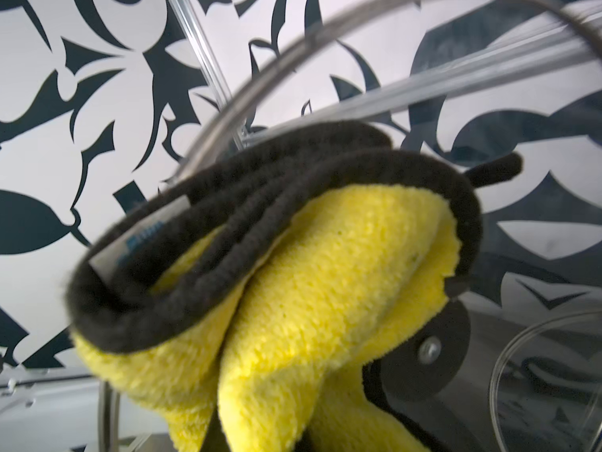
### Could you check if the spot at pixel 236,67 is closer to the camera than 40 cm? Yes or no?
no

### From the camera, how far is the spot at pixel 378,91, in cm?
44.9

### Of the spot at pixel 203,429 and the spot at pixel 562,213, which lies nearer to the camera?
spot at pixel 203,429

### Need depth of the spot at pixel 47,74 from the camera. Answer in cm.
44.8

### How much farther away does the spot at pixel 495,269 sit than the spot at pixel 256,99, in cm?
40.7

